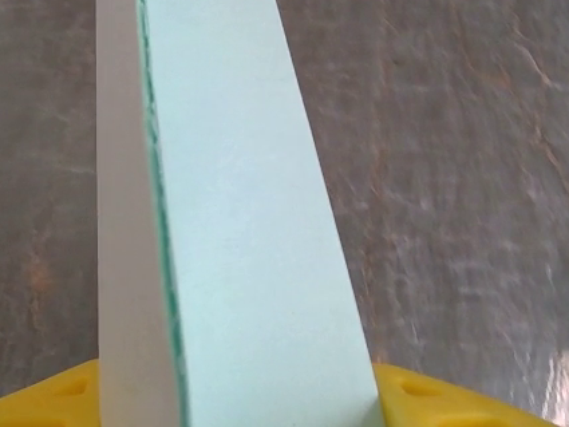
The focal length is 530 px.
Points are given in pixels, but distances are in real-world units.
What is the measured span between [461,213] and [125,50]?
0.732ft

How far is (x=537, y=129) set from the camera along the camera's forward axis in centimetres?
31.1

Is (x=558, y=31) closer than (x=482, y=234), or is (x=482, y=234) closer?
(x=482, y=234)

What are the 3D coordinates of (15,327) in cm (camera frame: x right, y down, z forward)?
(-12.7, 5.4, 23.9)

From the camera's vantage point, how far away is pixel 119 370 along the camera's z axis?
0.245 feet

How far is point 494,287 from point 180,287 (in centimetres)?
22.4

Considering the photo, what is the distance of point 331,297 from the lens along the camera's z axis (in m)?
0.083

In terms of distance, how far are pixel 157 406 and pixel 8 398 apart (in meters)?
0.023

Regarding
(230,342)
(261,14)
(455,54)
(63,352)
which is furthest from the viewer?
(455,54)

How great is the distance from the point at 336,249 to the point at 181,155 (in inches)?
1.20

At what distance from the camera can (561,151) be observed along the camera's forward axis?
30.5 cm

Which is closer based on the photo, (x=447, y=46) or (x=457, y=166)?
(x=457, y=166)

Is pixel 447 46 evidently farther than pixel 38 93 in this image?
Yes

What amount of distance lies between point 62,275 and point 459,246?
0.199 meters

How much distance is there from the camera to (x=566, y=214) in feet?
0.941

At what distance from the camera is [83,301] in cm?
24.7

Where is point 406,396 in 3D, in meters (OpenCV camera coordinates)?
(0.018, 0.027, 0.079)

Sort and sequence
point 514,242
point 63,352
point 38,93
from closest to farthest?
point 63,352
point 514,242
point 38,93

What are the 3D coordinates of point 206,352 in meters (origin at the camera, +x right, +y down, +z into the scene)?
(-0.011, 0.019, 0.072)

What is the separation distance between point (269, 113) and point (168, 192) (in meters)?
0.028

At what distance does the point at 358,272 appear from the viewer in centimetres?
26.4

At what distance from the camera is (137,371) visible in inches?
2.85

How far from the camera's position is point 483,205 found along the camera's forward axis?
286 millimetres
